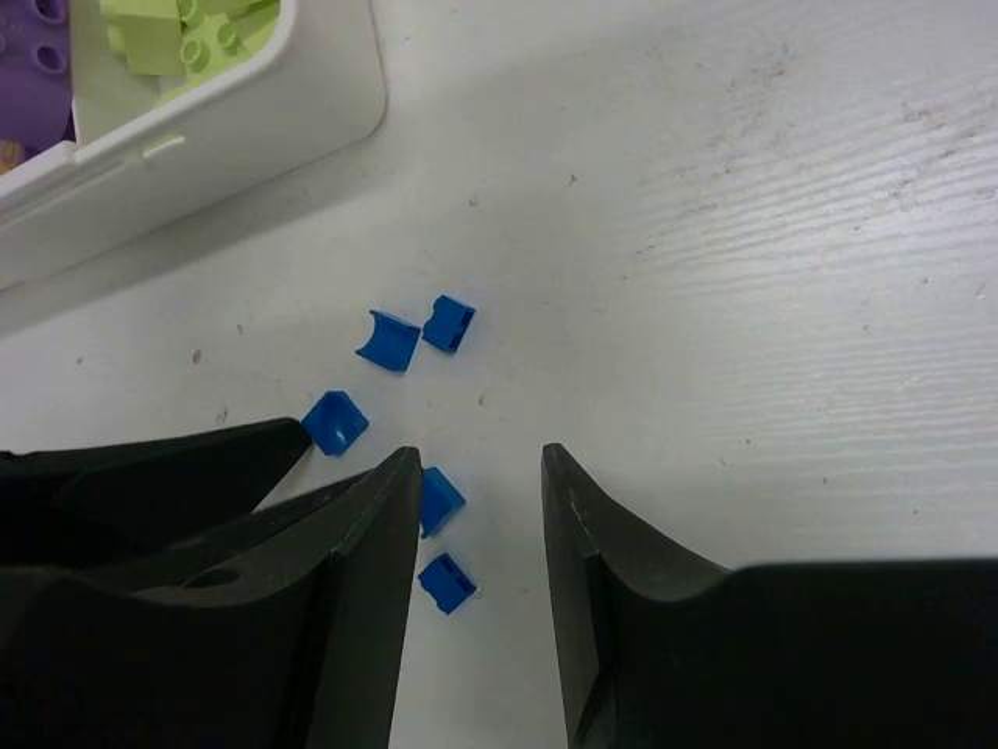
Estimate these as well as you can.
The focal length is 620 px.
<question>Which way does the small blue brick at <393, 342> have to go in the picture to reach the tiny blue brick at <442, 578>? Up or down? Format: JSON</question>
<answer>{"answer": "down"}</answer>
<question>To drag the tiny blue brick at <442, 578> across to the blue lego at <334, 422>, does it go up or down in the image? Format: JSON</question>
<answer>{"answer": "up"}</answer>
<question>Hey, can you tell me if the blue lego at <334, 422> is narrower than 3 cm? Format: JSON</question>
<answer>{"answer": true}</answer>
